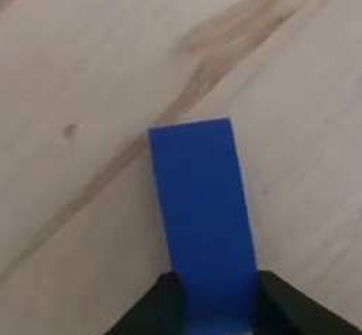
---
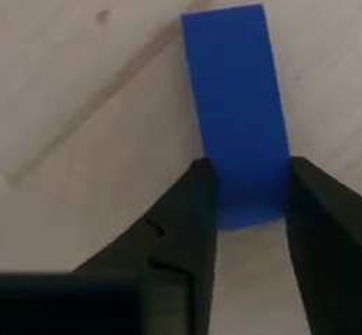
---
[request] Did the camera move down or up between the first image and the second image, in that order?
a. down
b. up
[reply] a.
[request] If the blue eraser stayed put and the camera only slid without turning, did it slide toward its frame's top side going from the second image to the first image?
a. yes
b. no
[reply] a.
